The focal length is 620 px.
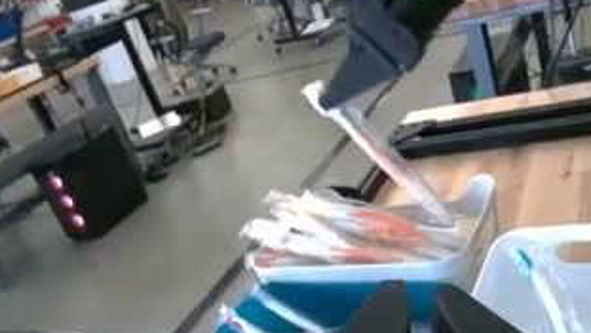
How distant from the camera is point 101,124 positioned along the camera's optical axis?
3.814 meters

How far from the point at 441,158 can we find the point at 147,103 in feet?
14.323

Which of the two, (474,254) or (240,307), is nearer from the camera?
(474,254)

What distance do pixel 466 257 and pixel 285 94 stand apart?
469.0cm

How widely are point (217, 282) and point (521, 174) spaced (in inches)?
81.68

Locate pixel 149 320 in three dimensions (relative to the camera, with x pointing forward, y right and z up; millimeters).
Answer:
(2512, -581, -622)

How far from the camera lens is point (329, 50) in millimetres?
5673

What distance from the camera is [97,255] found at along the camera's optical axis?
10.960 ft

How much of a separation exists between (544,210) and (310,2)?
565.8cm

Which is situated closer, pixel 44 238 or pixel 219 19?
pixel 44 238

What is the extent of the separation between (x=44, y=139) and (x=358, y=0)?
11.289ft

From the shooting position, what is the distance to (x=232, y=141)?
173.54 inches

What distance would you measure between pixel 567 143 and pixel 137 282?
8.127ft

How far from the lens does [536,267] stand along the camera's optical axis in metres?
0.386

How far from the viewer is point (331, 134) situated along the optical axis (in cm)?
382.9

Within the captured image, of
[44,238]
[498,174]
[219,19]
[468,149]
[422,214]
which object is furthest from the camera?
[219,19]

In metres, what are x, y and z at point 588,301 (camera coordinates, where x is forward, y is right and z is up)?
(0.399, 0.202, -0.093)

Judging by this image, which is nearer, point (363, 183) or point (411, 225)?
point (411, 225)

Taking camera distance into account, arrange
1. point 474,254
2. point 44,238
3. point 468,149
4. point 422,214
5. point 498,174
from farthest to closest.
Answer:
1. point 44,238
2. point 468,149
3. point 498,174
4. point 422,214
5. point 474,254

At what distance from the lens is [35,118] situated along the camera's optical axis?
420.5 cm

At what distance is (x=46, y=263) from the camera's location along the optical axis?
11.468ft

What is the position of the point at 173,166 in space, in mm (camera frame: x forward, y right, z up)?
(4348, -817, -8)

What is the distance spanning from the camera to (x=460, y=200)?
536mm
